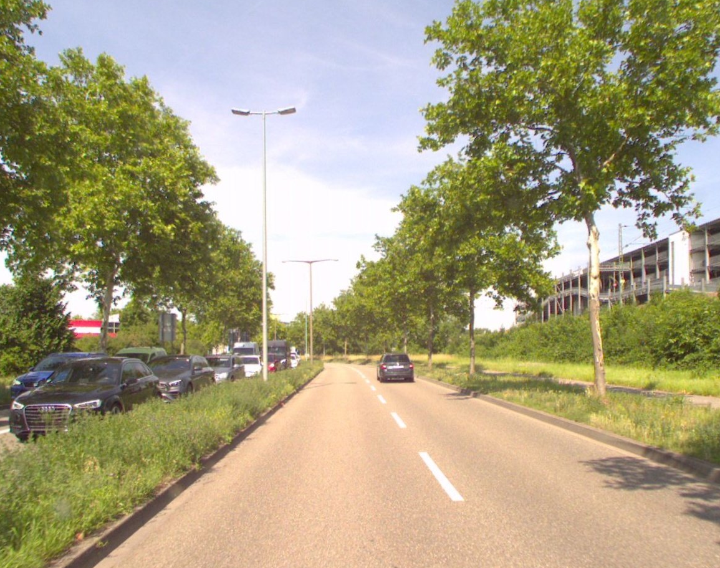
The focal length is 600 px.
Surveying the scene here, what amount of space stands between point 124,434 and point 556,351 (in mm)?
44239

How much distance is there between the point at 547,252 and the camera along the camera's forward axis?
90.9ft

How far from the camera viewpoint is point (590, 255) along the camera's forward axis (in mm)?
15214

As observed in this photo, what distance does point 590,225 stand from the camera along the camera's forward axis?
15411 millimetres

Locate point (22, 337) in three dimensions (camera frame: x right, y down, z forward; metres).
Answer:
(-19.96, 3.15, 34.79)

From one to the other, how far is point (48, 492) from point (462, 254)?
76.2ft

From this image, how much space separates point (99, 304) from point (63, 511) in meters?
30.6

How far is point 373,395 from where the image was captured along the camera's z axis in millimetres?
21203

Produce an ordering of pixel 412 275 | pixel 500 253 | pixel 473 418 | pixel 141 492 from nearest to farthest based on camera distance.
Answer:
pixel 141 492 → pixel 473 418 → pixel 500 253 → pixel 412 275

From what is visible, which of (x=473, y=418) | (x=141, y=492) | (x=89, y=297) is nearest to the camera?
(x=141, y=492)

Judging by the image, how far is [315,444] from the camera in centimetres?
1016

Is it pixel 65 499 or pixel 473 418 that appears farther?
pixel 473 418

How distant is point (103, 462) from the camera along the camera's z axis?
613cm

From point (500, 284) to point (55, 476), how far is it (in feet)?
93.4

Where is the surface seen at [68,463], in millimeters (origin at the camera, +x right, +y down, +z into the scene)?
(-3018, 1830, 5979)

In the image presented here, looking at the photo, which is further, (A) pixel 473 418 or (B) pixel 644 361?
(B) pixel 644 361

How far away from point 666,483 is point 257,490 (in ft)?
15.2

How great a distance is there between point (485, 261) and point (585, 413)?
19.9 m

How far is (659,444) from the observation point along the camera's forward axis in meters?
8.38

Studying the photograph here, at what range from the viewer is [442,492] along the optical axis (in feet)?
21.0

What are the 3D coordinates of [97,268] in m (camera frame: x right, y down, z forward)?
(-10.79, -0.56, 24.52)

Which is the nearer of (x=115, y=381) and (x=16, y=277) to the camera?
(x=115, y=381)

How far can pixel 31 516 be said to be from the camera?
13.8ft
